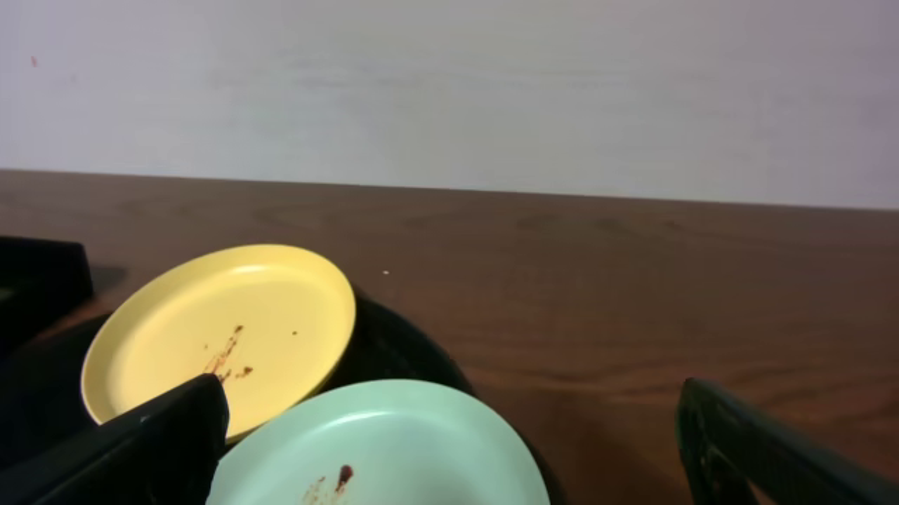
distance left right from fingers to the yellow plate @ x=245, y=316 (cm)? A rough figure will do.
Left: 16 centimeters
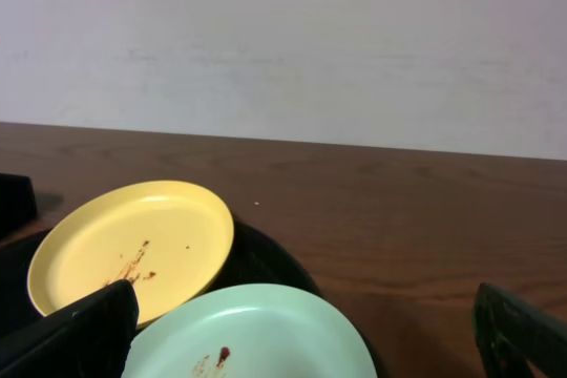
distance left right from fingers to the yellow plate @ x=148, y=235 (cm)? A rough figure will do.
Left: 16 centimeters
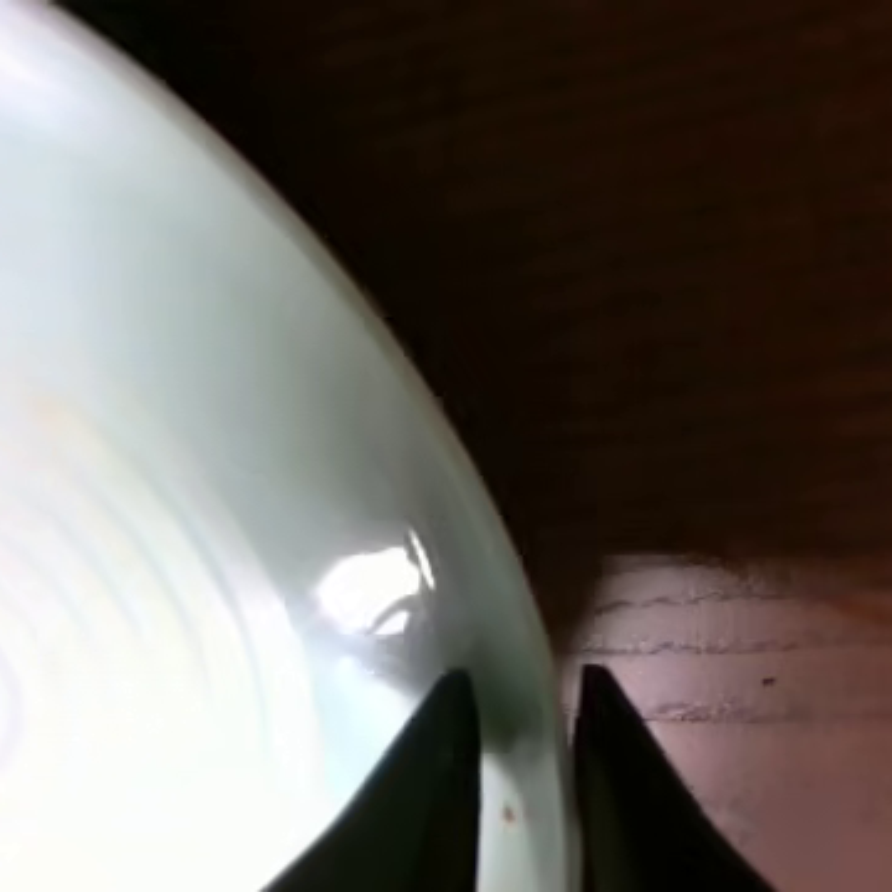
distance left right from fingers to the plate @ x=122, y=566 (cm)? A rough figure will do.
Left: 5 centimeters
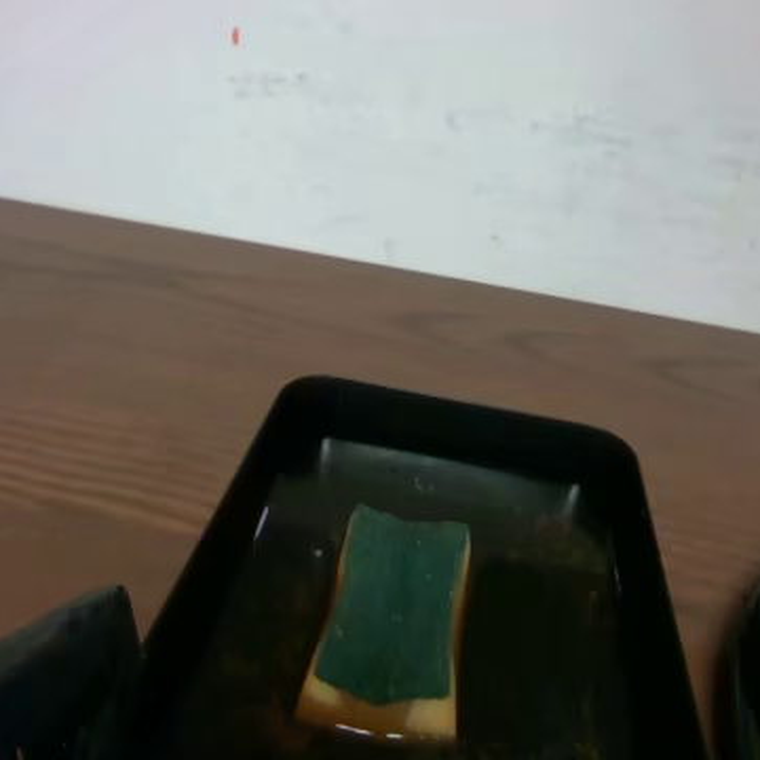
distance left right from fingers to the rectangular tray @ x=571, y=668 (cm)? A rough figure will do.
Right: 5 centimeters
